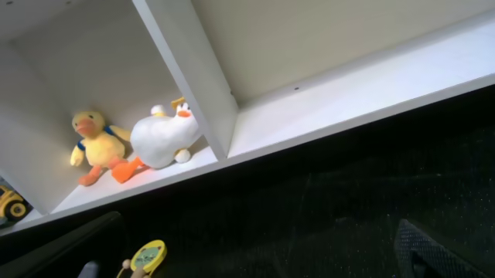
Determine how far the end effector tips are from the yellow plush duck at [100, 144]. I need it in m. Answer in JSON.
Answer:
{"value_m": 0.432}
